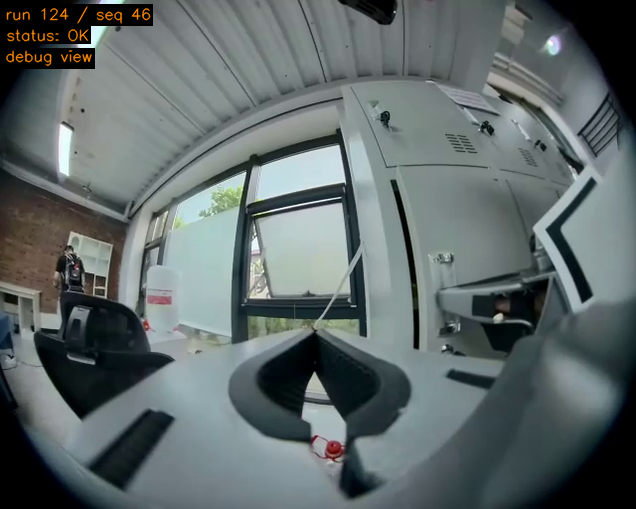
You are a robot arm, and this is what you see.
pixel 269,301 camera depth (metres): 1.06
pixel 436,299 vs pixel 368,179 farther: pixel 368,179
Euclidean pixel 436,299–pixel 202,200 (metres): 2.31
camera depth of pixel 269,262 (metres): 1.28
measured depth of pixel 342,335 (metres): 0.09
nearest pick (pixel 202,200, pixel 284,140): pixel 284,140
